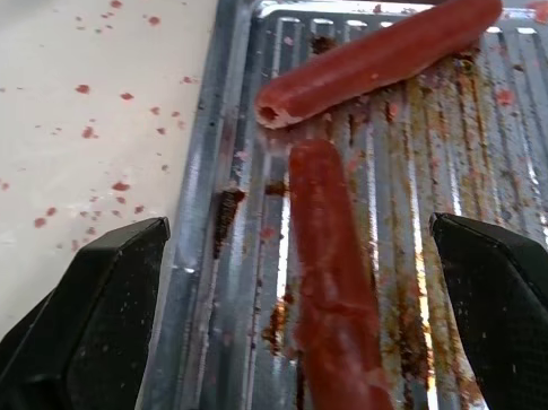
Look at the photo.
Of the sausage at <336, 312> and the spot at pixel <223, 228>, the one farther from the camera is the spot at pixel <223, 228>.
Measured from the camera, the spot at pixel <74, 149> sits behind the spot at pixel <490, 234> by 0.061 m.
The 3D distance between the spot at pixel <6, 223> and the sausage at <336, 312> comes to 0.098 m.
Looking through the camera, the spot at pixel <189, 87> is about 0.152 m away.
Comparing the spot at pixel <354, 8> with the spot at pixel <422, 209>, the object at greater depth is the spot at pixel <354, 8>.
In camera coordinates, the spot at pixel <6, 223> has a depth of 0.130 m.
The spot at pixel <422, 209> and the spot at pixel <189, 87> are 0.086 m apart.
